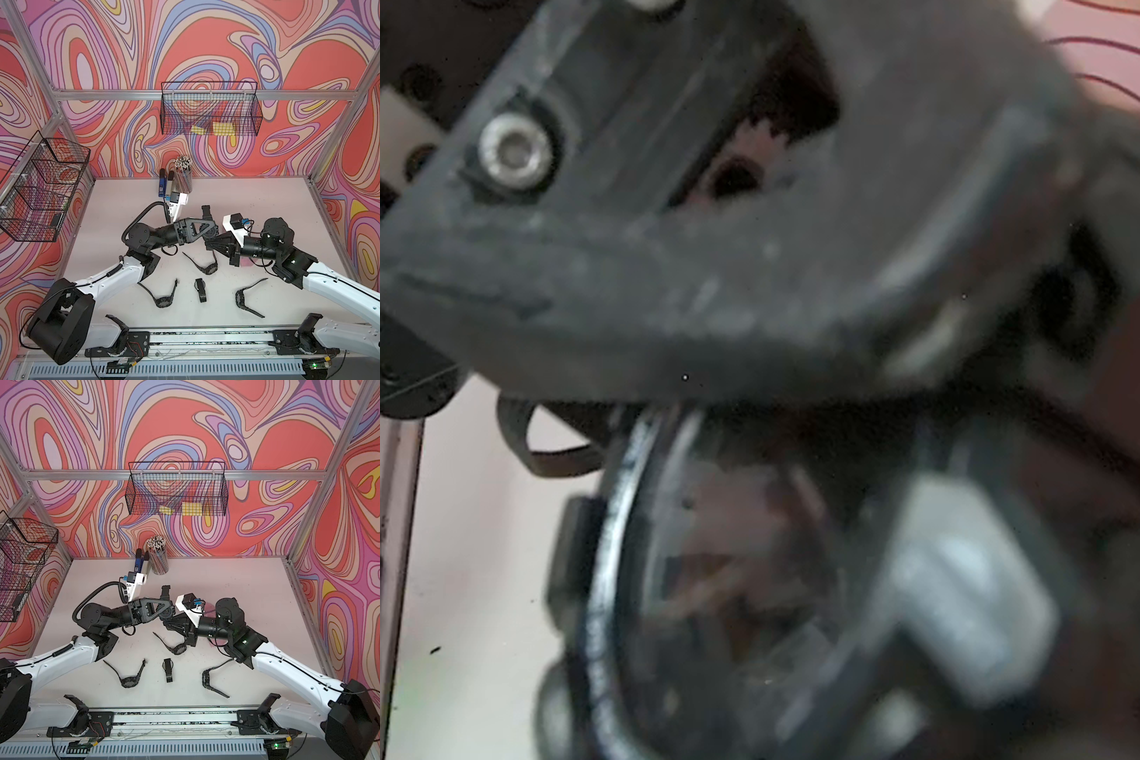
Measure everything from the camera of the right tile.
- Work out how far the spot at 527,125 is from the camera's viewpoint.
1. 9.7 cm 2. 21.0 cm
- 1
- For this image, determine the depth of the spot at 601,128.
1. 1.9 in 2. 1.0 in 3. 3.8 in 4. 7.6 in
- 3
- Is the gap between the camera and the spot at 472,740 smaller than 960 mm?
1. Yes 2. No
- 1
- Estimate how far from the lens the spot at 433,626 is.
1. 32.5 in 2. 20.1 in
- 2
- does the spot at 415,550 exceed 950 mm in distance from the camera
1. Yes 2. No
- 2
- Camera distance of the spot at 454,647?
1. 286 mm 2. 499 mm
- 2
